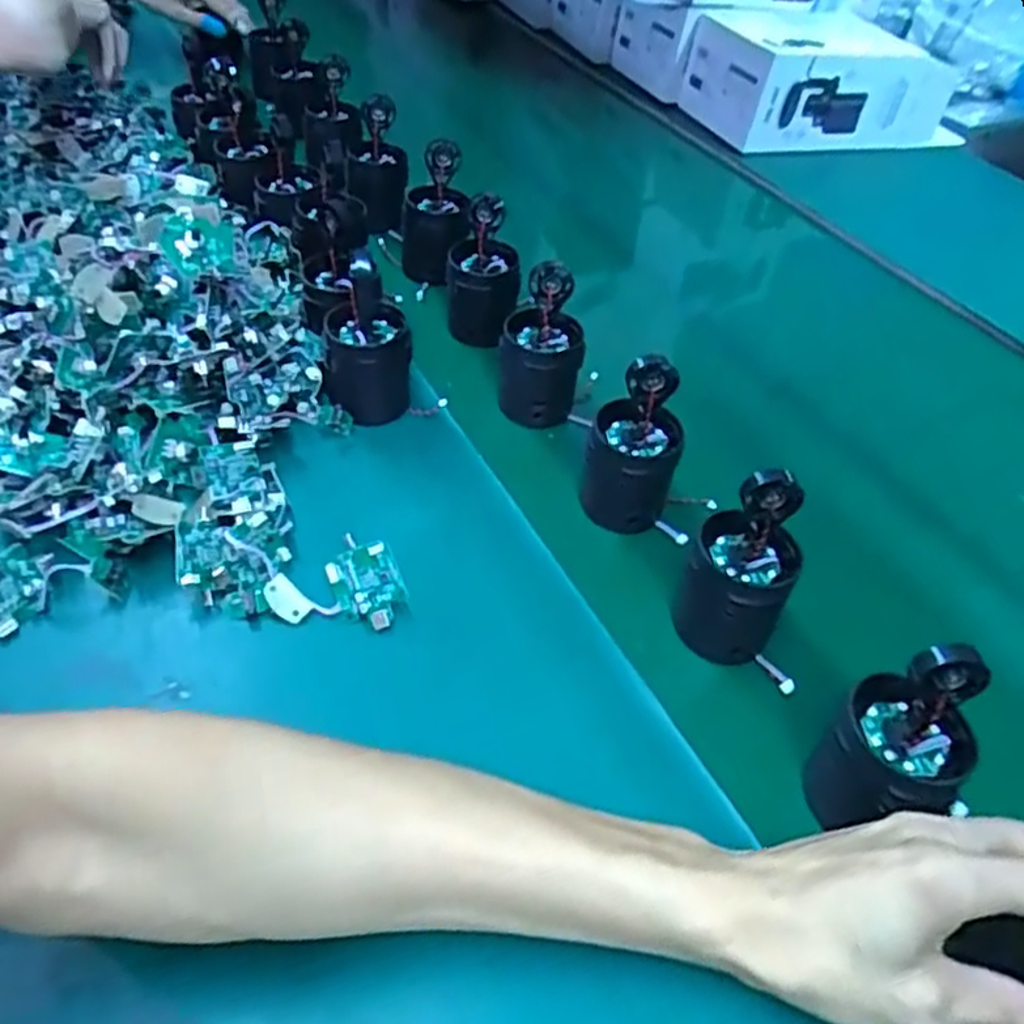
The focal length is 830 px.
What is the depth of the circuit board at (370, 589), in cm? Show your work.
Edges: (330, 561), (404, 606)
Physical size ≈ 4.7 cm
Size in pixels = sqrt((404 - 330)^2 + (606 - 561)^2) = 87 px
Distance from the camera = focal length * physical size / size in pixels = 830 * 4.7 / 87 = 44.8 cm
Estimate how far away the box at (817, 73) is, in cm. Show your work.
Edges: (681, 82), (957, 82)
Physical size ≈ 34.3 cm
Size in pixels = 957 - 681 = 276 px
Distance from the camera = focal length * physical size / size in pixels = 830 * 34.3 / 276 = 103.1 cm
